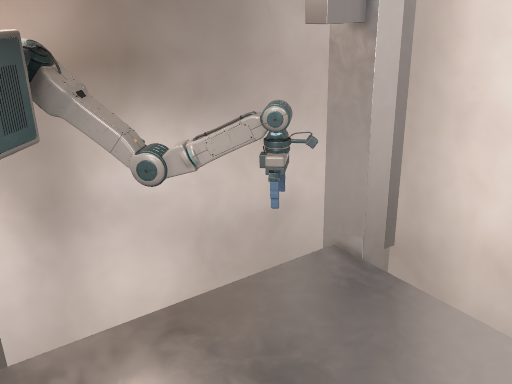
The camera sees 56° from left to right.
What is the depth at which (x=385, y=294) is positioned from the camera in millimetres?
1227

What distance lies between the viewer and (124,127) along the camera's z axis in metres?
1.267

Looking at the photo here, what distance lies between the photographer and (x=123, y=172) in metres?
1.883

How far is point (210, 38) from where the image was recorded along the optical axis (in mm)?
1934

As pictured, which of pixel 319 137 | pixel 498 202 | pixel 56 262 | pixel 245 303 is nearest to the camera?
pixel 245 303

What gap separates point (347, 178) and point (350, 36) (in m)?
0.388

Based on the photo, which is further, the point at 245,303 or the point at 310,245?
the point at 310,245

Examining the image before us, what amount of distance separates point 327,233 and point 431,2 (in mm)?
1202

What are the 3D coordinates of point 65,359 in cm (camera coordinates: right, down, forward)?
(-40.5, 35.6, 102.2)

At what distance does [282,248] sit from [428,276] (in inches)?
29.09

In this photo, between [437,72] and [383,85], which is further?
[437,72]

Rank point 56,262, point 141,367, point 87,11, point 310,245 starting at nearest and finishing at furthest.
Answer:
point 141,367 < point 87,11 < point 56,262 < point 310,245

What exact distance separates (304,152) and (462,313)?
53.96 inches

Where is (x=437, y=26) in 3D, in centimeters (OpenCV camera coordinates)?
(77.4, -70.6, 205.1)

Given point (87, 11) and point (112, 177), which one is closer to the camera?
point (87, 11)

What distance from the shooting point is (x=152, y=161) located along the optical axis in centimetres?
123.1

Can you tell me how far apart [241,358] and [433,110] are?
1.583 metres

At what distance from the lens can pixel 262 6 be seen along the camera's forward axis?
6.658 feet

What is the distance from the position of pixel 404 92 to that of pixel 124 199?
45.36 inches

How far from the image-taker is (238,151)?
7.118 feet

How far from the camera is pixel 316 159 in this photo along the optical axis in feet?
8.079

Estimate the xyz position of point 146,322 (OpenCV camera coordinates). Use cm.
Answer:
(-25.9, 30.9, 113.8)

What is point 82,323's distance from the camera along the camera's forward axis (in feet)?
6.451
